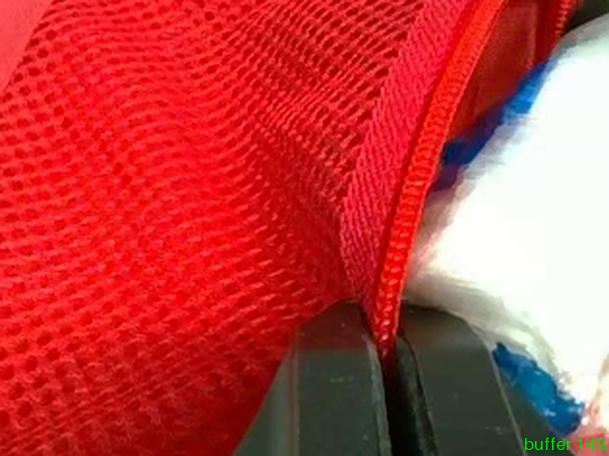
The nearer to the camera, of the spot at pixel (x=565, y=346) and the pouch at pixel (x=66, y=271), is the spot at pixel (x=565, y=346).
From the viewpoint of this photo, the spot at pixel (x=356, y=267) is 9.0 centimeters away.
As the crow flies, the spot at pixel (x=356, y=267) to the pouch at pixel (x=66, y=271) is 4.8 centimeters.
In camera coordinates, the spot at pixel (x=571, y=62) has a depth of 12.3 centimeters.
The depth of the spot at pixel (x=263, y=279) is 10.8 centimeters.
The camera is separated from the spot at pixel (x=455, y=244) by 9.1 centimeters.
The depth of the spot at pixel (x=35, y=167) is 12.6 centimeters.
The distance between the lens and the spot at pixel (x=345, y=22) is 11.9 centimeters.
